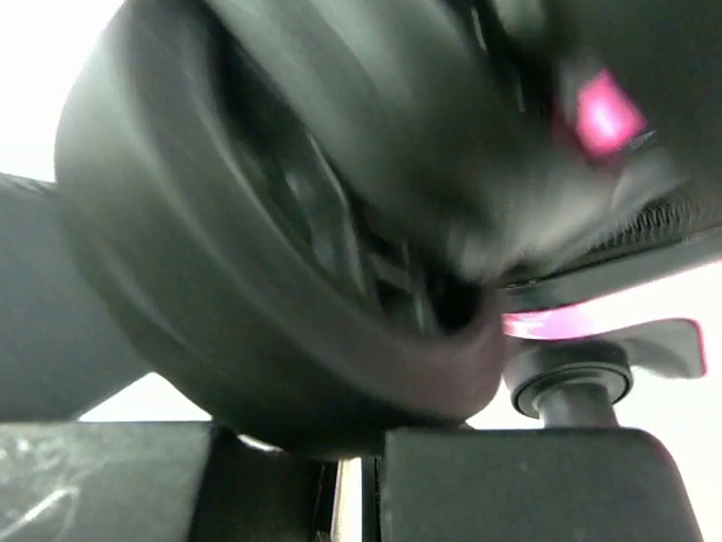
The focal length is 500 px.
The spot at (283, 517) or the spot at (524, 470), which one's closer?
spot at (524, 470)
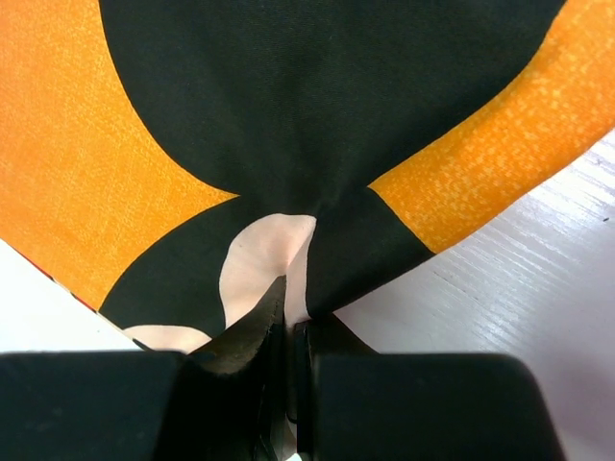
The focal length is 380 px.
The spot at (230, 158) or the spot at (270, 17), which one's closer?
spot at (270, 17)
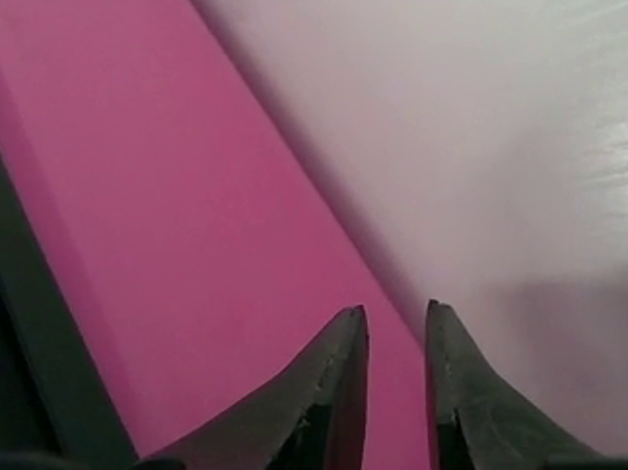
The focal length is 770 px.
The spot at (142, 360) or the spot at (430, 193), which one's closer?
spot at (142, 360)
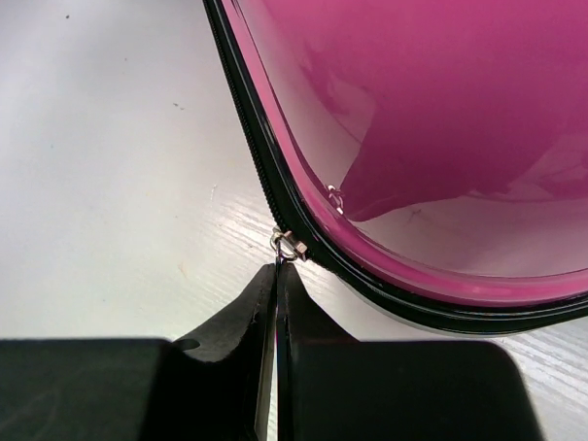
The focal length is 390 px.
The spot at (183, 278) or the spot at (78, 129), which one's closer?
spot at (183, 278)
